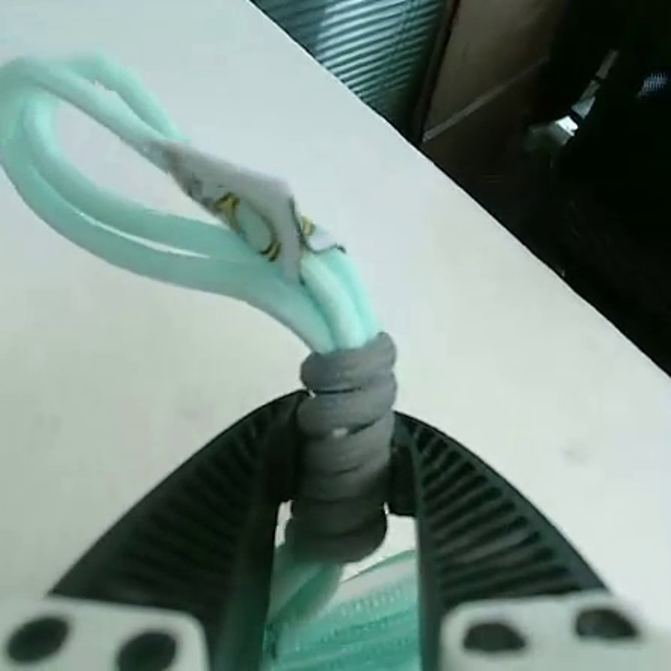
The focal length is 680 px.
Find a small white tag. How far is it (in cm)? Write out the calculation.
Pixel: (256, 203)
Endpoints: (225, 222), (264, 175)
Span in the image = √((264 − 225)² + (222 − 175)²) = 61 px
Actual span ≈ 1.0 cm
Depth = focal length × actual span ÷ span in the image = 680 × 1.0 ÷ 61 = 11.1 cm
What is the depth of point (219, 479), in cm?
10.6
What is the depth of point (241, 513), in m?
0.098
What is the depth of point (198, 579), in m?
0.085
